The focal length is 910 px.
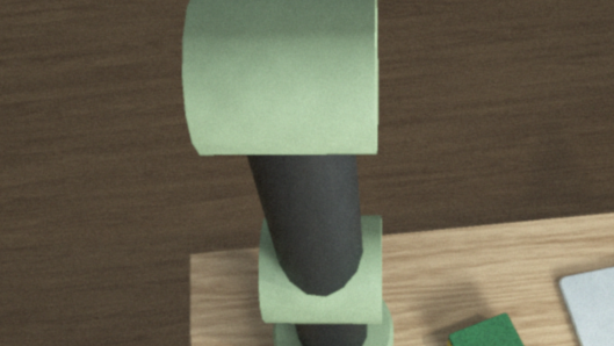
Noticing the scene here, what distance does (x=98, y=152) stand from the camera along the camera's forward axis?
213.5 centimetres

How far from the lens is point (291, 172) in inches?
24.11

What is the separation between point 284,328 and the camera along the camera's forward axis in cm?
101.6

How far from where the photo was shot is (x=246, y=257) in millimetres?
1104

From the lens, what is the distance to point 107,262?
6.510 feet

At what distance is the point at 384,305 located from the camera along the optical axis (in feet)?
3.350

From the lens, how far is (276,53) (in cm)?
52.5

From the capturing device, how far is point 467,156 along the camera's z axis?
2050 mm
